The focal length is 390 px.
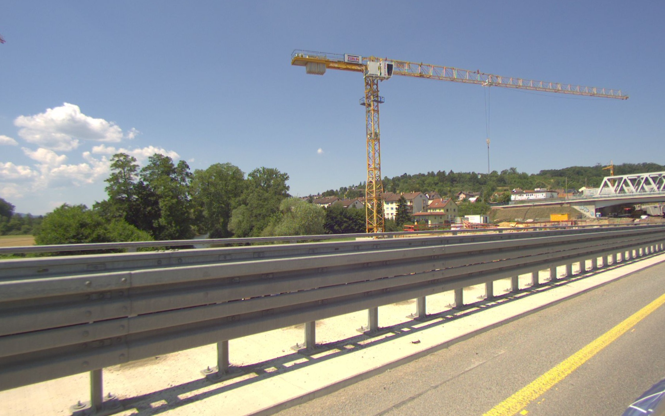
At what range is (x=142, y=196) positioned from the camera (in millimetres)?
65798

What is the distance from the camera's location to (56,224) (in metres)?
33.2

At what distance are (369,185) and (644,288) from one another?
2162 inches

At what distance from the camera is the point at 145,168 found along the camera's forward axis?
66873 millimetres

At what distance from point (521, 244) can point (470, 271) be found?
1.80 m

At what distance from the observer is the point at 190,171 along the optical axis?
7545cm

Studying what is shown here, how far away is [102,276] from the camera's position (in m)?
29.1

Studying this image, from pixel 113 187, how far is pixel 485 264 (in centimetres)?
6903

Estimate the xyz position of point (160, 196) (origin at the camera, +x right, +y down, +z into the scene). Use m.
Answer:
(-29.58, -1.81, 66.44)

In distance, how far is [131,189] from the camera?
2626 inches

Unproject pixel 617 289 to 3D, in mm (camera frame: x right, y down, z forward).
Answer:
(5761, 1591, 7860)

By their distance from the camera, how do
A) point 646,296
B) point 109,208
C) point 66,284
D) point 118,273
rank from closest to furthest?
point 646,296, point 66,284, point 118,273, point 109,208

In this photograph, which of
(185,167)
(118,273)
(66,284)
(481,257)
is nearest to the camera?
(481,257)

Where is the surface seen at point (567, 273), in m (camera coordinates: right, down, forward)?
(5.68, 1.51, 9.42)

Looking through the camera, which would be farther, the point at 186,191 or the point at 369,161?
the point at 186,191

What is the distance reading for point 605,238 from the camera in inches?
405

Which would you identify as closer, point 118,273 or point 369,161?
point 118,273

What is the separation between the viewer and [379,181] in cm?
6195

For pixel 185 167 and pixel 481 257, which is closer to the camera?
pixel 481 257

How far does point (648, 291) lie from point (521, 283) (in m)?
2.40

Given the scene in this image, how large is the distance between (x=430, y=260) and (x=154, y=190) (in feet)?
230

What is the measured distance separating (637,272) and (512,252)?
617cm

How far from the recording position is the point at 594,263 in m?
10.8
